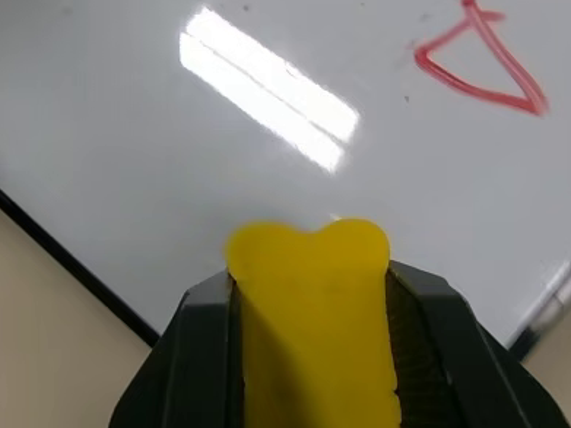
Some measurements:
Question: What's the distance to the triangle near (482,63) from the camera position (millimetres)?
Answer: 161mm

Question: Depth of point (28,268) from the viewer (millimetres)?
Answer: 171mm

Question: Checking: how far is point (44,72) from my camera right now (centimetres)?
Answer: 18.1cm

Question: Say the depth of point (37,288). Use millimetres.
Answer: 168mm

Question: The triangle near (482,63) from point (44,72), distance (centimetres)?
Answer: 13.2cm

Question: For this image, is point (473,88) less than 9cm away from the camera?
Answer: No

